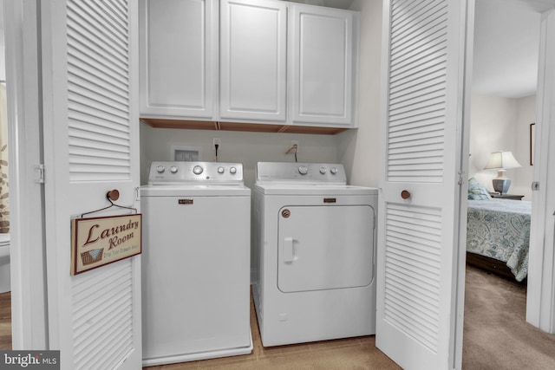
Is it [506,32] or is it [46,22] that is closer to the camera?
[46,22]

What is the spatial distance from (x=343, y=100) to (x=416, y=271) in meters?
1.33

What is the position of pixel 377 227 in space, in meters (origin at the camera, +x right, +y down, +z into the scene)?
(0.61, 0.26, 1.62)

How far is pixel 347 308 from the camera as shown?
1.65 m

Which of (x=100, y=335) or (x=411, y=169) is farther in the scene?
(x=411, y=169)

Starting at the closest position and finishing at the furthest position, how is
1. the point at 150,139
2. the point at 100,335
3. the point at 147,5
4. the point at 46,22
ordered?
the point at 46,22 < the point at 100,335 < the point at 147,5 < the point at 150,139

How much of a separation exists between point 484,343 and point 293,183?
1565mm

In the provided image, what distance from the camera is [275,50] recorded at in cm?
194

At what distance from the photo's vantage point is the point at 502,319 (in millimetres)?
1897

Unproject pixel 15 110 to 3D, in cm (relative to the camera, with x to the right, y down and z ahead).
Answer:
(-81, -23, 82)

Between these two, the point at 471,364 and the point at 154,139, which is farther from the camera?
the point at 154,139

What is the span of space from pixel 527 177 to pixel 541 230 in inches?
160

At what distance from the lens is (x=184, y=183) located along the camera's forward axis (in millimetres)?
1895

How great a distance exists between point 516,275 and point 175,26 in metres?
3.51

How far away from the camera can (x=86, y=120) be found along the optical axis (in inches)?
38.0

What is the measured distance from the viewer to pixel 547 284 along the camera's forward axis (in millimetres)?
1702

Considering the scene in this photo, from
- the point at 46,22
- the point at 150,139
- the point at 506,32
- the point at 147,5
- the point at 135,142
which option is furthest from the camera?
the point at 506,32

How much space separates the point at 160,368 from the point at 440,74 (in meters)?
2.02

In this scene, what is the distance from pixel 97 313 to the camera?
1034 mm

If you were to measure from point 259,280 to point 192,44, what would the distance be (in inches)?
65.5

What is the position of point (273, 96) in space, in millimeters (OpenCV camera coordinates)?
(-29, -656, 1969)

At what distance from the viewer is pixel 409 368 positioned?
53.0 inches

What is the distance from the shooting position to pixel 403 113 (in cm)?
140
